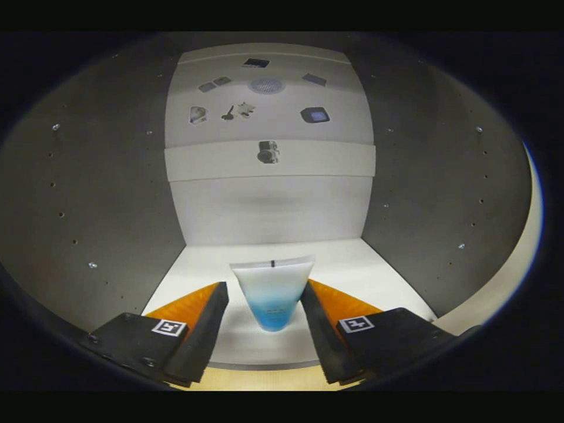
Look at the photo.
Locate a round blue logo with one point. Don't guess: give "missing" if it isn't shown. missing
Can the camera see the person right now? no
